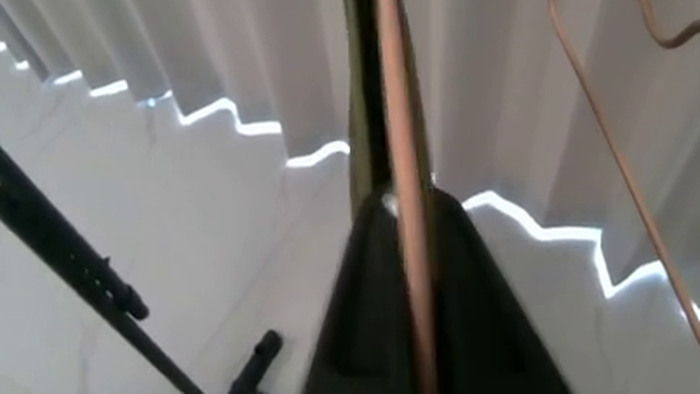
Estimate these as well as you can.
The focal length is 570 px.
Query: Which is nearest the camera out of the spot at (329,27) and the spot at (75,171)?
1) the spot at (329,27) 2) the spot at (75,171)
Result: 1) the spot at (329,27)
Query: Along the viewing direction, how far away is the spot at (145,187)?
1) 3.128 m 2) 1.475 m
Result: 2) 1.475 m
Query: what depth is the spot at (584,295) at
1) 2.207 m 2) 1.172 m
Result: 2) 1.172 m
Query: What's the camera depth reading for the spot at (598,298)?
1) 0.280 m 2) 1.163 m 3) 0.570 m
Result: 2) 1.163 m
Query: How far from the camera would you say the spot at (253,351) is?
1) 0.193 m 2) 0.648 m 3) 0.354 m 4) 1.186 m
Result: 4) 1.186 m
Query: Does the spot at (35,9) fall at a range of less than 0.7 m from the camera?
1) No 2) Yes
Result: 1) No
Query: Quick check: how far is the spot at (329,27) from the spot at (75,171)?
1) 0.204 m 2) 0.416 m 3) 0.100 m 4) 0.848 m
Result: 4) 0.848 m
